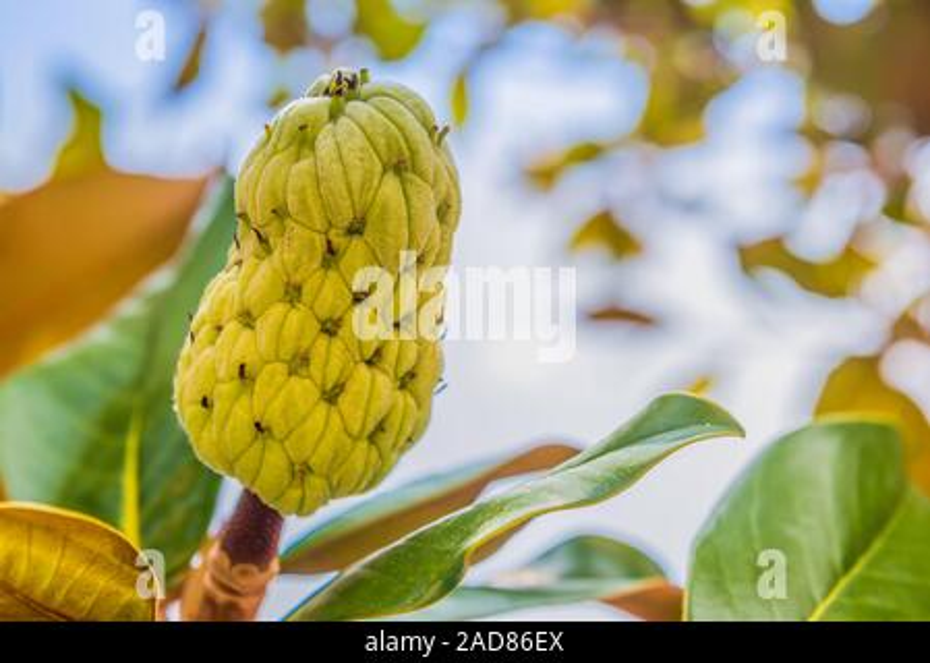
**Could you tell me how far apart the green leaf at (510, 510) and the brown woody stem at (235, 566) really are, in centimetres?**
6.1 cm

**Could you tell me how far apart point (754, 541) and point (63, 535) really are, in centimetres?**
15.8 cm

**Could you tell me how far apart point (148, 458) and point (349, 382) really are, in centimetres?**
11.1 cm

